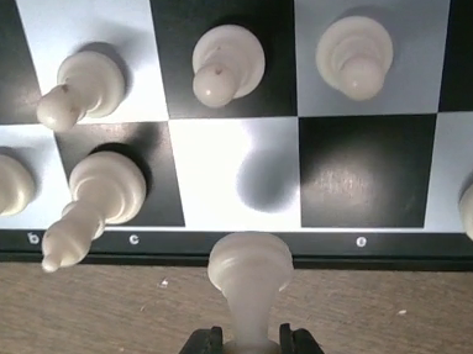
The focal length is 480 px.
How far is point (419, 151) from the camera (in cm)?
11.4
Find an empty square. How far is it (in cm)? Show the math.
Position in the image: (232, 172)
Edges: (178, 176), (298, 173)
Apparent size = sqrt((298 - 178)^2 + (176 - 173)^2) = 120 px
Actual size ≈ 3.1 cm
Depth = focal length * actual size / apparent size = 480 * 3.1 / 120 = 12.4 cm
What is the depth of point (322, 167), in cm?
12.0
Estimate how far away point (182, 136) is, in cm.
12.1
